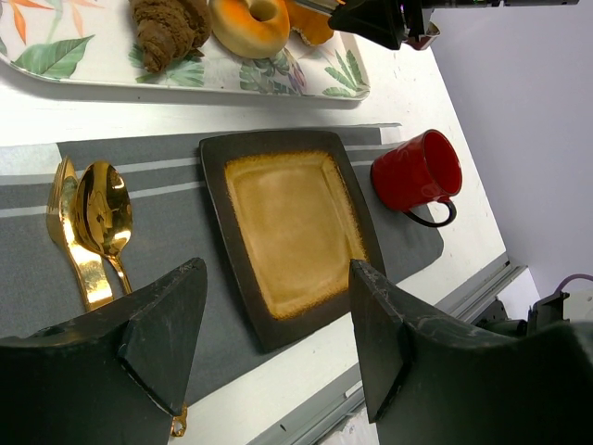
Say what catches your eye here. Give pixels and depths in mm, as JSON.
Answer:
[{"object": "square brown plate", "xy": [287, 232], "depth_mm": 370}]

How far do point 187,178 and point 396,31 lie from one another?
0.233 meters

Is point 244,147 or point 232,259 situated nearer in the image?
point 232,259

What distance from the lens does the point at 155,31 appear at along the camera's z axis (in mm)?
300

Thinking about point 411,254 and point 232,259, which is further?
point 411,254

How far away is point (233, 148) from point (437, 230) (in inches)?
14.67

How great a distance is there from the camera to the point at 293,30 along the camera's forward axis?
0.448 meters

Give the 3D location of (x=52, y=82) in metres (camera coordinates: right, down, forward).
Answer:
(-0.179, -0.109, 0.272)

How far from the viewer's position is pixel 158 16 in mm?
298

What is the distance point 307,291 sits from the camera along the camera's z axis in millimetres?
365

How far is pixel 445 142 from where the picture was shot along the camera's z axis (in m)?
0.474

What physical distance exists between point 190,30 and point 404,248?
36.7cm

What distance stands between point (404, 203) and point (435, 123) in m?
0.273

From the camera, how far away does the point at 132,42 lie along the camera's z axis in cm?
32.0

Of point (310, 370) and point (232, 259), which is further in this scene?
point (310, 370)

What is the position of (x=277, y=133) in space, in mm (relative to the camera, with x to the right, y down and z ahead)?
(-12, -95, 373)

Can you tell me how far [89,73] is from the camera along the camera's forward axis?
0.951 ft

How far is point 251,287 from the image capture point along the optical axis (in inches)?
12.33
